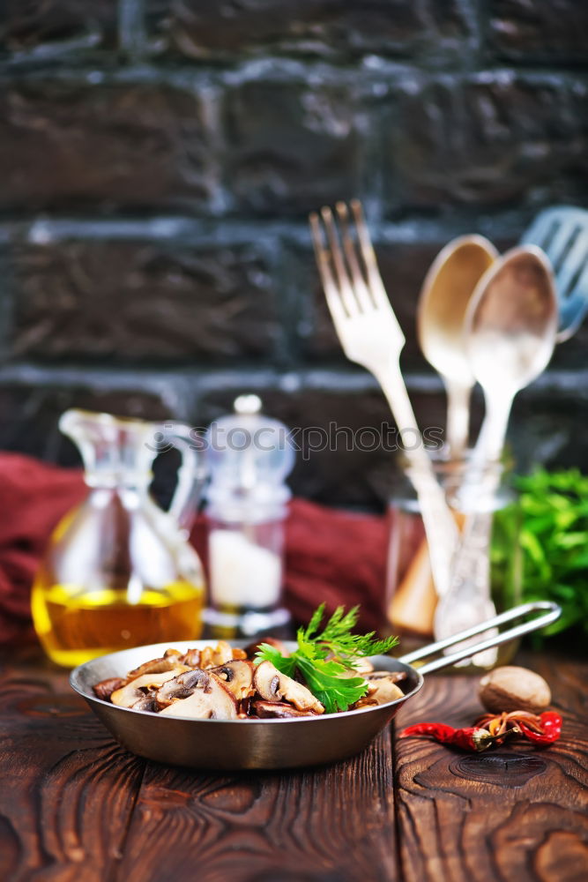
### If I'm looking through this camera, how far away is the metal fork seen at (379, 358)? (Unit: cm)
It's about 74.6 cm away.

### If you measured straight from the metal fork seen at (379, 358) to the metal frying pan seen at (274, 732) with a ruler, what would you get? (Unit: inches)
About 9.3 in.

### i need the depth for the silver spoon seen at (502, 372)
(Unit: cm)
About 74.3 cm.

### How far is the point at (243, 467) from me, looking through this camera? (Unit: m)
Approximately 0.784 m.

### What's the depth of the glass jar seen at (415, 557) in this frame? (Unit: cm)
About 75.2 cm from the camera.

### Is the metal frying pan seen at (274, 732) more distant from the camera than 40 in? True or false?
false

